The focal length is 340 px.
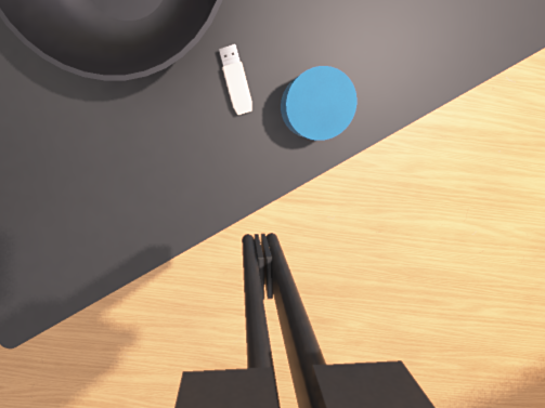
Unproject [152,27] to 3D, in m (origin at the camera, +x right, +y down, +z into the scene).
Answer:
(-0.083, -0.120, 0.230)

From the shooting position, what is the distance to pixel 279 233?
28.0 centimetres

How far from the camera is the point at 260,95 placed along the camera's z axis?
25.3 centimetres

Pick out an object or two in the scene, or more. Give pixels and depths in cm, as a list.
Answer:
- bowl (106, 8): 22.5 cm
- cylinder (319, 103): 22.8 cm
- plug (235, 79): 24.0 cm

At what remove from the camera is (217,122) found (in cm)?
25.4

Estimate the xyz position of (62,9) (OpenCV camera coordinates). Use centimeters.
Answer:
(-13.8, -12.7, 21.5)

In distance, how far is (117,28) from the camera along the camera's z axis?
0.747 feet

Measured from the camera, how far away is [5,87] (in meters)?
0.232

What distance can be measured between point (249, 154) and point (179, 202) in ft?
0.223

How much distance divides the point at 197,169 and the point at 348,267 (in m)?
0.151

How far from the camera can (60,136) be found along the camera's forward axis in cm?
24.4

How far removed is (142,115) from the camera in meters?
0.247

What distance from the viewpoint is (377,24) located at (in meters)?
0.250
